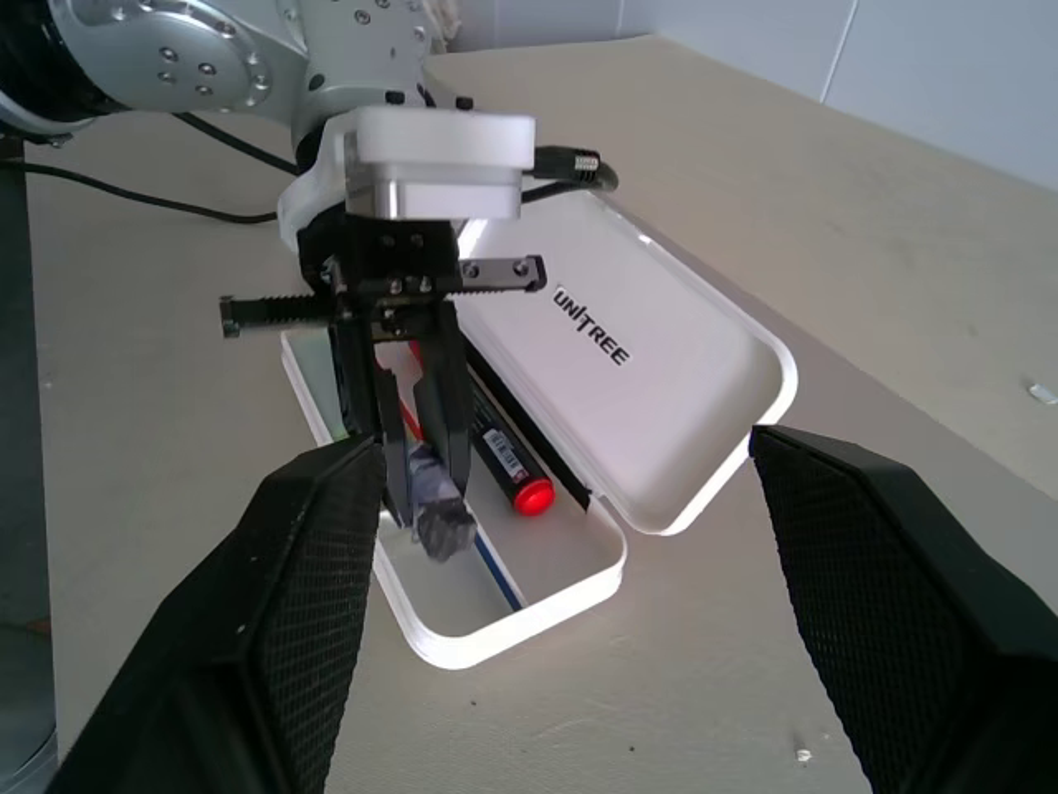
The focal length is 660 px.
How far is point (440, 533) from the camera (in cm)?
22.8
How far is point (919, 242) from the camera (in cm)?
51.4
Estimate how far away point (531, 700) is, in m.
0.24
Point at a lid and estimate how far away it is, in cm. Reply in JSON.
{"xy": [648, 379], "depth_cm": 26.3}
